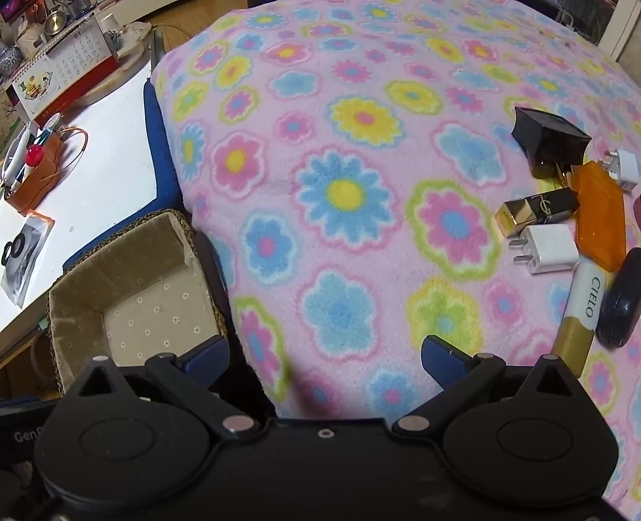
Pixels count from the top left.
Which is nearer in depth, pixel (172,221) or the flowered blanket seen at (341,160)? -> The flowered blanket seen at (341,160)
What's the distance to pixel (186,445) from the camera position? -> Around 0.046 metres
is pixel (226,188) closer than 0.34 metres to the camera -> Yes
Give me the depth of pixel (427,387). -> Around 0.163 metres
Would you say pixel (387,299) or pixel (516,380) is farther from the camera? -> Pixel (387,299)
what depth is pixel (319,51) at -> Around 0.277 metres
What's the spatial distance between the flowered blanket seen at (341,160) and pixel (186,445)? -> Around 0.204 metres
